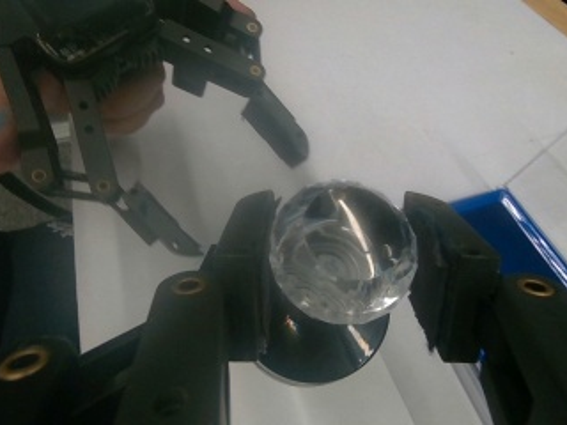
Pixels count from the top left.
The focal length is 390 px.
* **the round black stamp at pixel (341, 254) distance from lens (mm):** 85
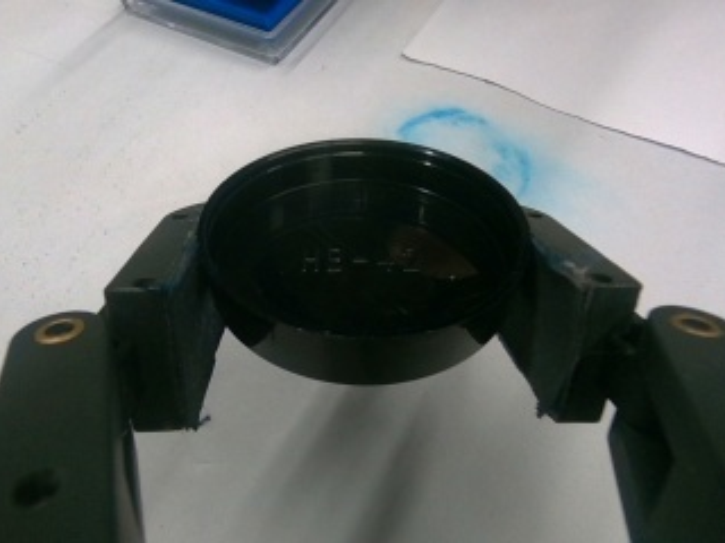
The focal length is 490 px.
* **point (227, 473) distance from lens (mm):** 121
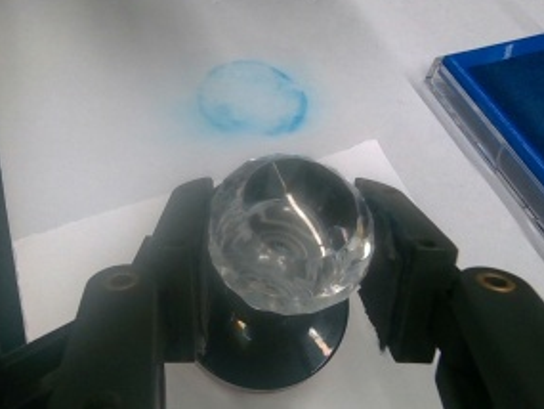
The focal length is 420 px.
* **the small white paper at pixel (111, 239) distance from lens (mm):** 144
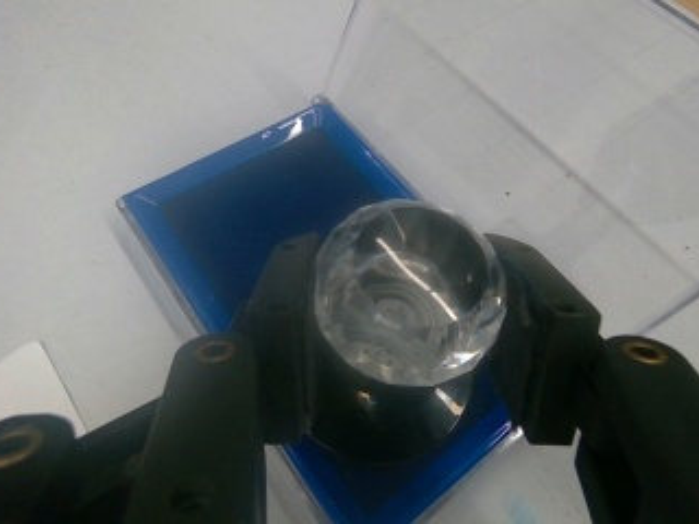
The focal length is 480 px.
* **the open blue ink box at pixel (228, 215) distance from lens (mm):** 161
